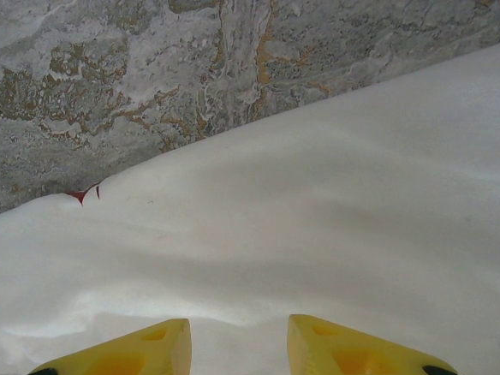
I'm the arm. In my wrist camera, how far is the white cloth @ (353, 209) above or below where I'm pointing (centimetres)? Round it. Answer in JSON. Use signs: + is down.
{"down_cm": -2}
Camera view: the white cloth left or right of the gripper? Answer in JSON.
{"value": "right"}
I'd like the distance from the camera to the white cloth. Report lengths in centimetres. Round it. Answer in JSON.
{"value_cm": 12}
